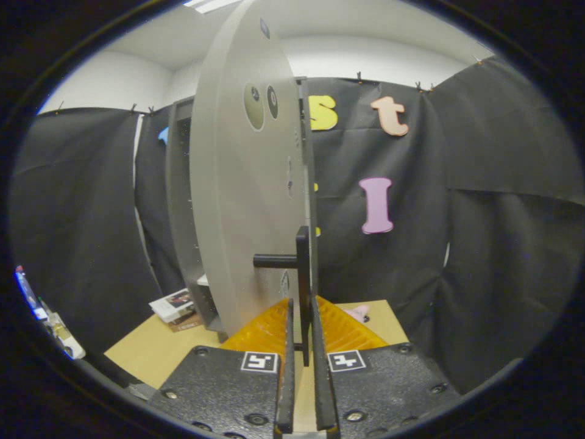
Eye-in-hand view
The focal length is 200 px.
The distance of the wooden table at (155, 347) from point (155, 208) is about 0.88 meters.
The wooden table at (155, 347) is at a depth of 0.49 meters.
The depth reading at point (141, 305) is 0.87 meters.
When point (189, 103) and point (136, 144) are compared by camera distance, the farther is point (136, 144).
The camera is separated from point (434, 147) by 0.84 meters.
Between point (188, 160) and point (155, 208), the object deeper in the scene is point (155, 208).
